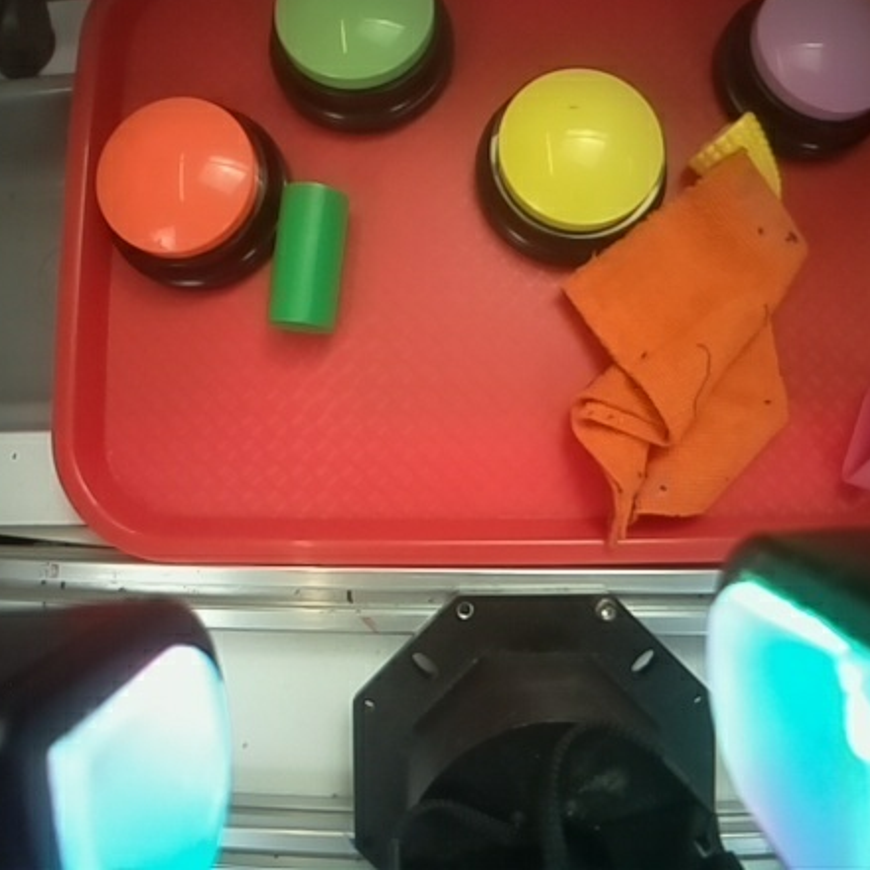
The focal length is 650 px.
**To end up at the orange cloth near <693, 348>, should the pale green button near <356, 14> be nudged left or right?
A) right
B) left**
A

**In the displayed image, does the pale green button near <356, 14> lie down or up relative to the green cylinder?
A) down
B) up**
B

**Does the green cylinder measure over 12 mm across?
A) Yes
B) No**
A

